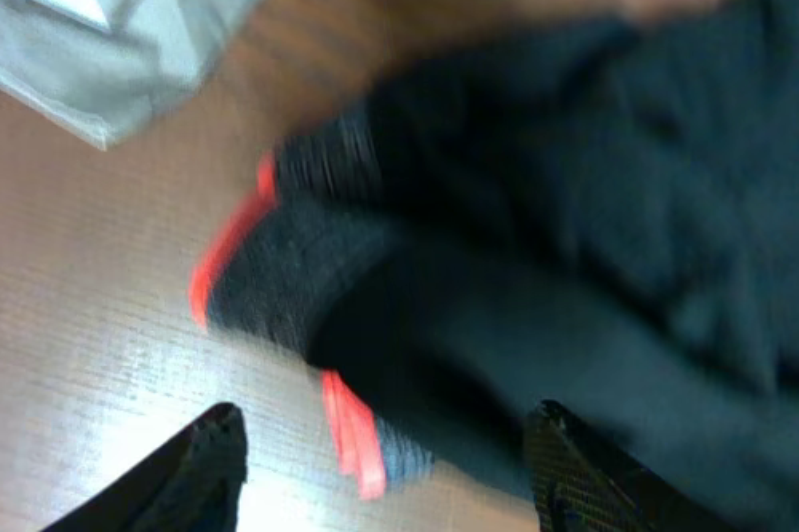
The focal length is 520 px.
<question>How far must you still advance to be level with the black cloth at (636,273)?</question>
<answer>About 0.086 meters along the axis.</answer>
<question>In order to align with the black cloth at (636,273), should the arm translate left or right?</question>
<answer>I'd say right.</answer>
